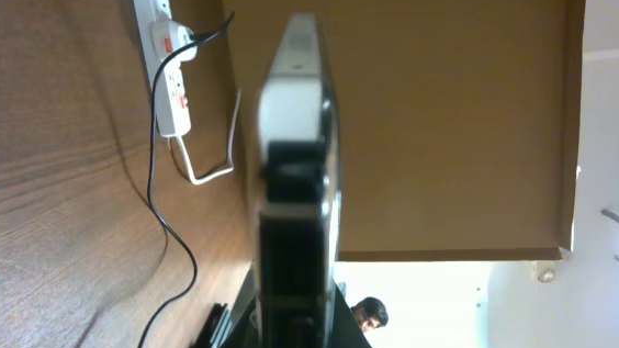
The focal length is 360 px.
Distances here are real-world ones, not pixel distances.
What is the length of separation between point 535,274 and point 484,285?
13.68 inches

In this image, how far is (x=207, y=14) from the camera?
730 mm

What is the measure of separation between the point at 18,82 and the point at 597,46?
2.699 metres

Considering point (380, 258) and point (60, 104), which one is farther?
point (380, 258)

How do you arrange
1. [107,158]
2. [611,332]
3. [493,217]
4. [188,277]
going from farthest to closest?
[611,332] → [493,217] → [188,277] → [107,158]

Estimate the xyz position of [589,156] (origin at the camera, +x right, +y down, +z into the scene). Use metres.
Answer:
(1.786, -0.112, 2.263)

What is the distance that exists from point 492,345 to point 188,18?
305.3 centimetres

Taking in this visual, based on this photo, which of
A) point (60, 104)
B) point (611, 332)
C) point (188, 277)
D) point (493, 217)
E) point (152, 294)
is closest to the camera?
point (60, 104)

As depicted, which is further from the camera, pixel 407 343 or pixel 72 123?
pixel 407 343

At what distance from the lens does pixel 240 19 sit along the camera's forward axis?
84.6 centimetres

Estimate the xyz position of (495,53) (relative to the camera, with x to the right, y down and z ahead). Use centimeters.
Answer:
(41.1, -26.7, 78.0)

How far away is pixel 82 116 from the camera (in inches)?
13.80

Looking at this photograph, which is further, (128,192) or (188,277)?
(188,277)

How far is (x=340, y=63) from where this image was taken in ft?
2.717

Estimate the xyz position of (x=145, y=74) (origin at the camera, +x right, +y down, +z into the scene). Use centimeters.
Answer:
(-22.1, -13.5, 47.3)

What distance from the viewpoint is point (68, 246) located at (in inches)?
12.58

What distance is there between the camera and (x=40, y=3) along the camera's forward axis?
308 millimetres

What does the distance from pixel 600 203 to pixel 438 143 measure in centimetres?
220.6

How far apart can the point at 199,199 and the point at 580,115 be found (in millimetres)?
815

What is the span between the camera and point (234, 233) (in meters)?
0.782

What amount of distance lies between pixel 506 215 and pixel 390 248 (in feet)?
0.967

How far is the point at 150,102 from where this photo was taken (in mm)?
481

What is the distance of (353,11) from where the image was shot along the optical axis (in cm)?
79.8
